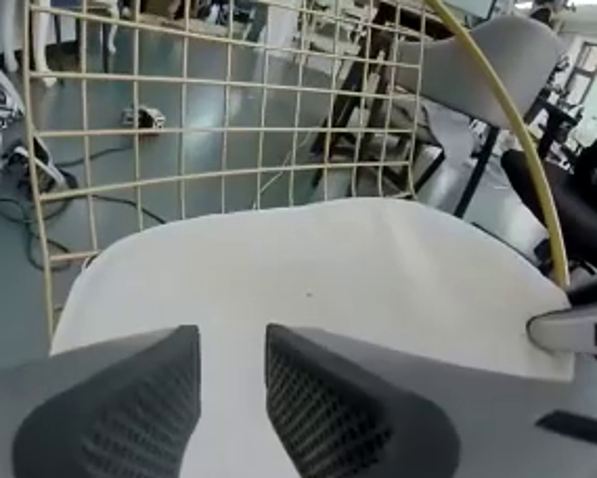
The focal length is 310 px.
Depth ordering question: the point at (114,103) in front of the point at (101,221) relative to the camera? No.
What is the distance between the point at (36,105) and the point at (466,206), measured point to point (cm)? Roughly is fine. 179 cm.
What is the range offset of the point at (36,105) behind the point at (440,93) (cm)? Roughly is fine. 29 cm.
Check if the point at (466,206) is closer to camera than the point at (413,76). No.
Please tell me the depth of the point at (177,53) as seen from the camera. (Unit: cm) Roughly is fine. 216 cm.
